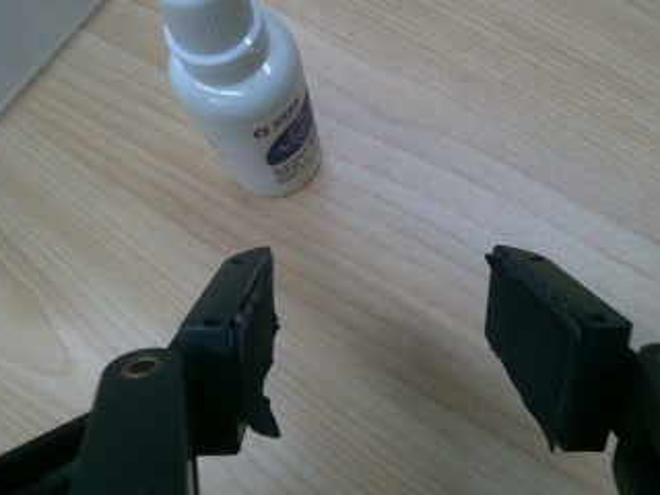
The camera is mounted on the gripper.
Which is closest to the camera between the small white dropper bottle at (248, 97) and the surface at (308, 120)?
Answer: Depth-wise, of the small white dropper bottle at (248, 97) and the surface at (308, 120), the nearer is the small white dropper bottle at (248, 97).
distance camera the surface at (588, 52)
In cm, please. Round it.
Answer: From where the picture was taken, the surface at (588, 52) is about 15 centimeters away.
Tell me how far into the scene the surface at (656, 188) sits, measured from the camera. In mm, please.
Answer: Relative to the camera, the surface at (656, 188) sits at a depth of 137 millimeters.
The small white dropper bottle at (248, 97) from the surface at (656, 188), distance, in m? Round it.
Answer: The vector from the small white dropper bottle at (248, 97) to the surface at (656, 188) has a length of 0.13 meters.
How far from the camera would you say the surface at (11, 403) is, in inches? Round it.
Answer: In camera coordinates, the surface at (11, 403) has a depth of 5 inches.
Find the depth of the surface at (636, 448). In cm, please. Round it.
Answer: The surface at (636, 448) is at a depth of 6 centimeters.
